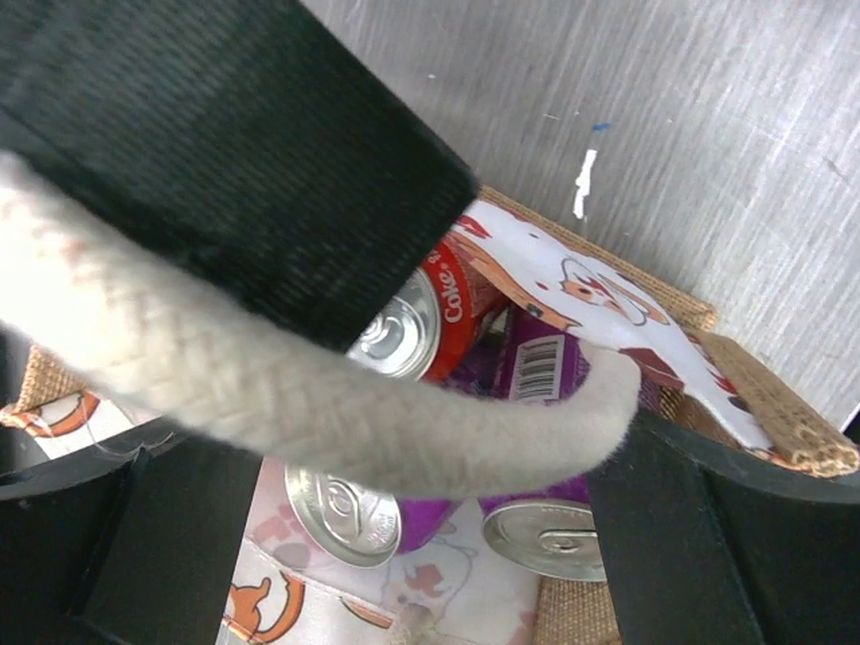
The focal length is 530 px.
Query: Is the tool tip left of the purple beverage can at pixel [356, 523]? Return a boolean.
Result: false
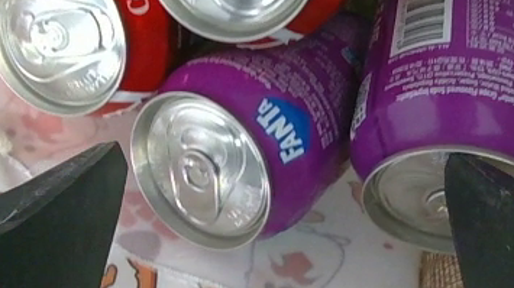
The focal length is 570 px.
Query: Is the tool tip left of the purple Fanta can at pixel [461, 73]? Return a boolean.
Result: true
